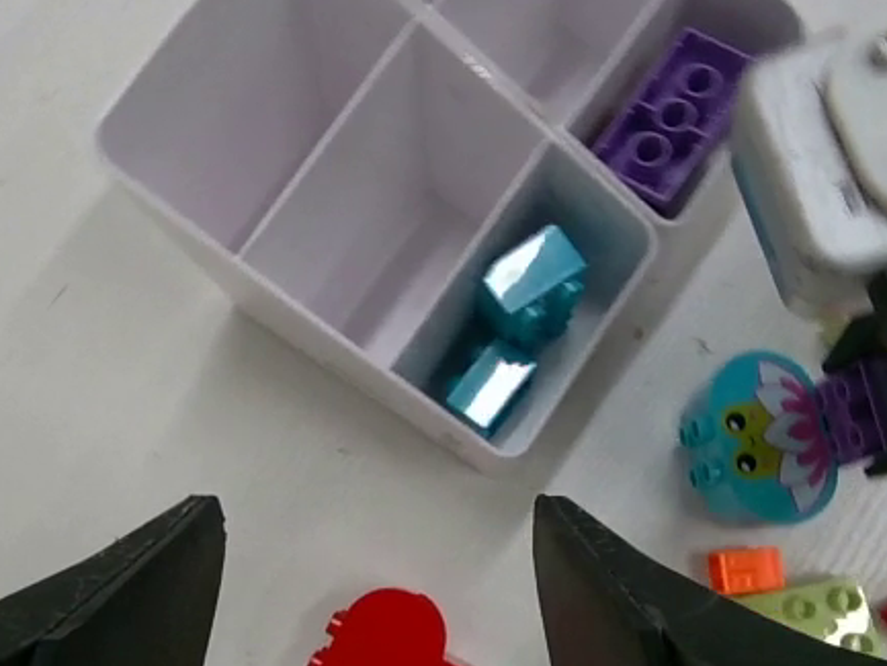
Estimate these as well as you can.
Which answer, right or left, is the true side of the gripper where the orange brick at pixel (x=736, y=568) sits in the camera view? right
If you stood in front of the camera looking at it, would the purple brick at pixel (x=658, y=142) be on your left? yes
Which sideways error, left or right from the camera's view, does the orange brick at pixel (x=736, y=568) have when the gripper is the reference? right
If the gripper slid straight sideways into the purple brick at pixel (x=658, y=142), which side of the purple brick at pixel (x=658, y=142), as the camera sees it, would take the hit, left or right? left
